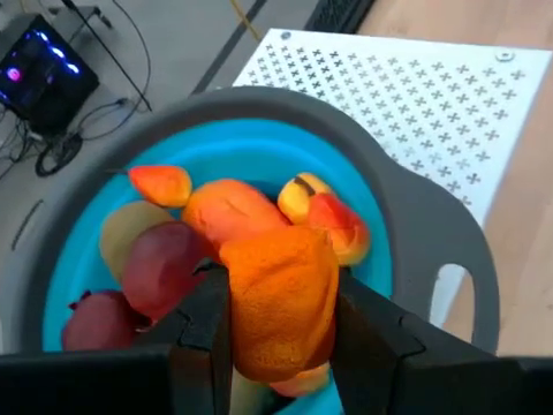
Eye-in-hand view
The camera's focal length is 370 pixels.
shallower of point [91, 198] and point [355, 370]: point [355, 370]
Euclidean distance point [21, 52] to point [91, 198]: 227.8 centimetres
camera depth of point [21, 52]: 190.9 centimetres
camera depth of point [498, 322]: 12.0 centimetres
depth to point [259, 218]: 19.4 centimetres
Euclidean point [355, 370]–point [286, 220]: 11.6 centimetres
nearer the camera, point [286, 220] or point [267, 366]: point [267, 366]
